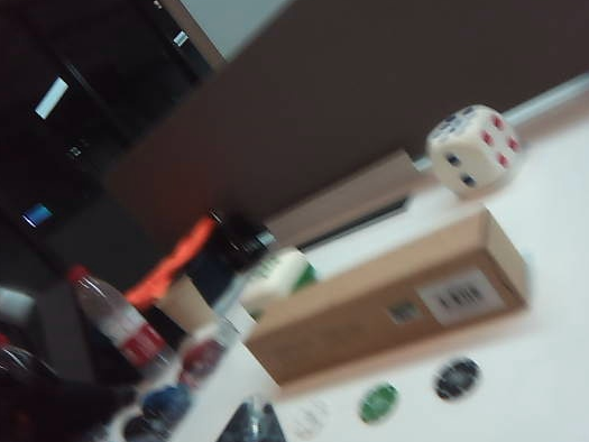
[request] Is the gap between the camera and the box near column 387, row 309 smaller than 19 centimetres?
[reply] no
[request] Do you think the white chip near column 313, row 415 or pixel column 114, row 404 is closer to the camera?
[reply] pixel column 114, row 404
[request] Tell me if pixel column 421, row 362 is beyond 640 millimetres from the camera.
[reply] no
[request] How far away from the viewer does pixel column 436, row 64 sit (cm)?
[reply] around 74.4 centimetres
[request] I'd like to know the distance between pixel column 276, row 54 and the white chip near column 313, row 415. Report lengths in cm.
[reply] around 58.8 centimetres
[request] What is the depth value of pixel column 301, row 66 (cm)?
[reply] around 84.2 centimetres
